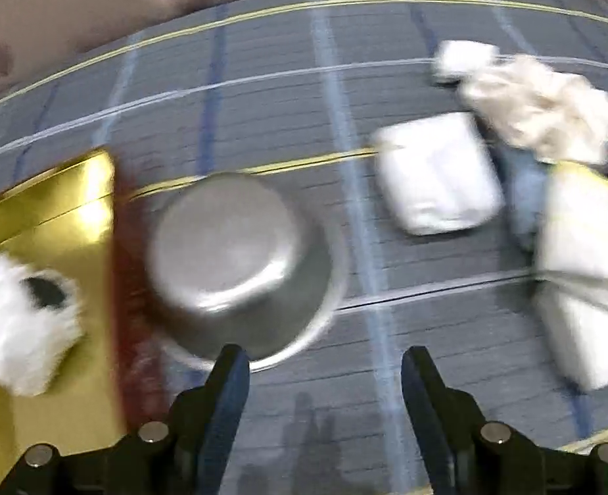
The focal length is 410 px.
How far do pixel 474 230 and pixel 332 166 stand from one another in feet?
0.35

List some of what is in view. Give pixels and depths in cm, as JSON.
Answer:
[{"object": "upturned steel bowl", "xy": [239, 264], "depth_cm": 20.0}, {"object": "folded white sock", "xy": [435, 172], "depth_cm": 23.2}, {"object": "grey checked tablecloth", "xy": [331, 449], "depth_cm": 18.4}, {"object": "white block", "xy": [605, 332], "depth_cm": 16.5}, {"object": "gold tin", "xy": [23, 424], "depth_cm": 20.2}]

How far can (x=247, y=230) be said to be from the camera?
0.683 feet

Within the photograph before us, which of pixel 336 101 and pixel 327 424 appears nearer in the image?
pixel 327 424

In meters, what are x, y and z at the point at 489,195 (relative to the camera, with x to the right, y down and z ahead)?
(0.110, -0.031, 0.220)

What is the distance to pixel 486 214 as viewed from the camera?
22.1cm

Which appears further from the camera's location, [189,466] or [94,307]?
[94,307]

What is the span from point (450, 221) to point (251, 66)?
0.777ft

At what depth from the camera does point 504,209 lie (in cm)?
24.2

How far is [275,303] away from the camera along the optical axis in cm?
20.1

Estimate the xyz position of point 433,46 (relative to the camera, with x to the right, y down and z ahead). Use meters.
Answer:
(0.123, -0.194, 0.340)

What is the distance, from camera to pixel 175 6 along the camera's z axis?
1.286 feet

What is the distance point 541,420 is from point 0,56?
67.4 cm

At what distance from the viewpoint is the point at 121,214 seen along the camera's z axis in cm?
23.1

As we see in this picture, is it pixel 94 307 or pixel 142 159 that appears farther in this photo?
pixel 142 159

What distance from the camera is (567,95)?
0.680ft

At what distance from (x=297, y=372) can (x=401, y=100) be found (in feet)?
0.74

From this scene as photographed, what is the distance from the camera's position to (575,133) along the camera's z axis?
0.20 m
